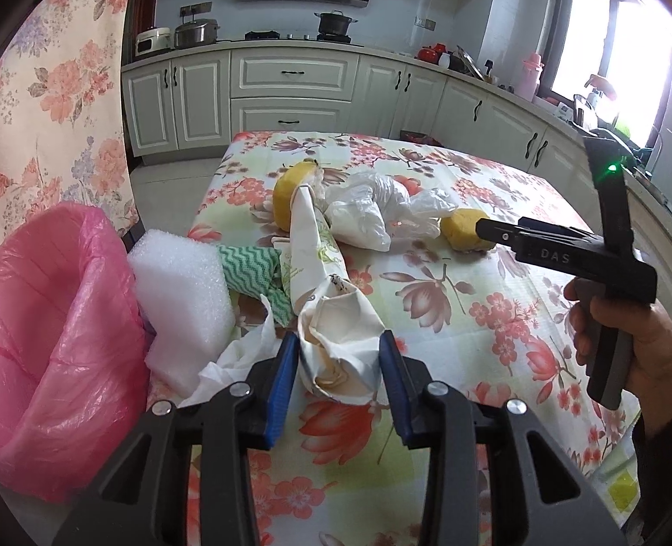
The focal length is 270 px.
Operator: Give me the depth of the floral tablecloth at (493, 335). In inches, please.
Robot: roughly 8.2 in
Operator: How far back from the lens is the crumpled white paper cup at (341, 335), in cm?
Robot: roughly 12.7 cm
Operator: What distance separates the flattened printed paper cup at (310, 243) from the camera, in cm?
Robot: roughly 18.2 cm
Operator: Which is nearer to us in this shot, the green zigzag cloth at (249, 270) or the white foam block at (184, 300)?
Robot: the white foam block
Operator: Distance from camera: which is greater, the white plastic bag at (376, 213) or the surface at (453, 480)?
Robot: the white plastic bag at (376, 213)
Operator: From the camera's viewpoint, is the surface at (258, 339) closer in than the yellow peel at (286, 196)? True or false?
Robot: true
